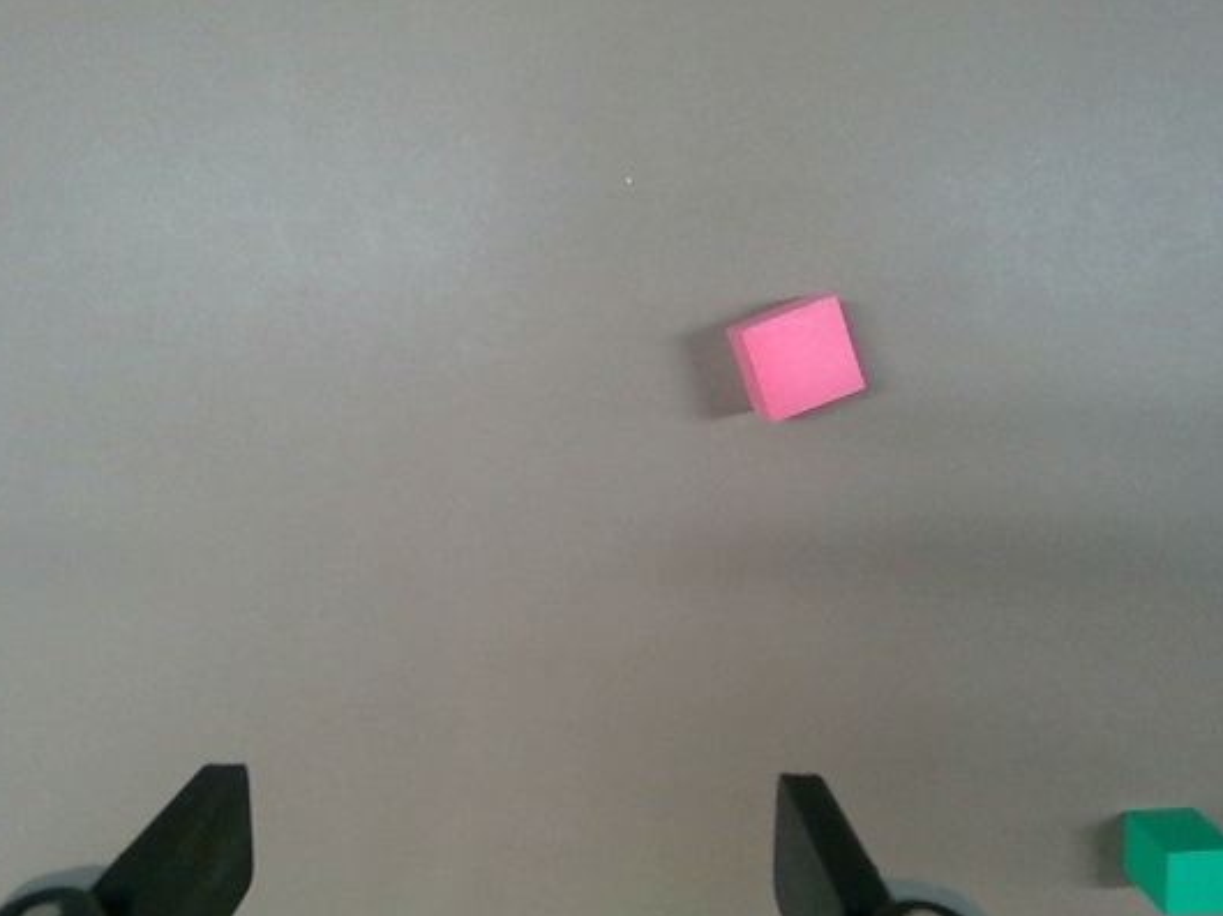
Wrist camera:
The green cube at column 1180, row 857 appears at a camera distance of 0.600 m.
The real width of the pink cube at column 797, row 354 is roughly 0.066 m.
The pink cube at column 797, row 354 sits 0.532 m from the camera.
